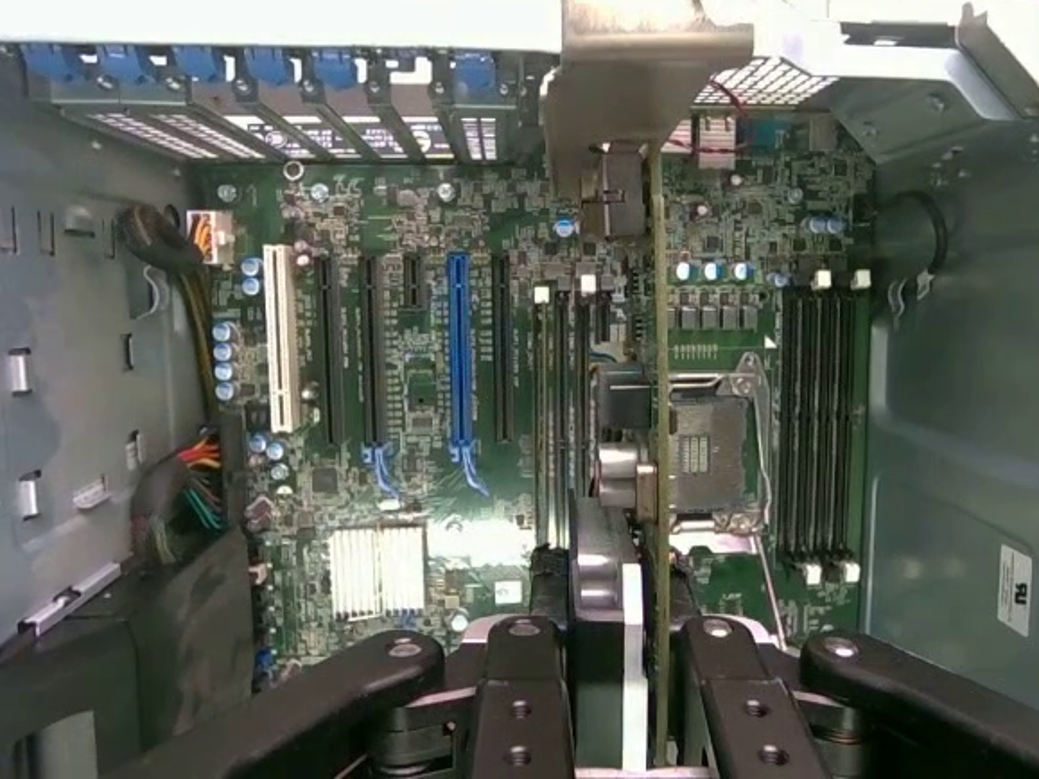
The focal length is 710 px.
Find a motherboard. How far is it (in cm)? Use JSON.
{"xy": [392, 365], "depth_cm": 33.8}
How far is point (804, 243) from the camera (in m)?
0.351
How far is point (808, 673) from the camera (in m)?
0.099
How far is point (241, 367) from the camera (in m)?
0.330
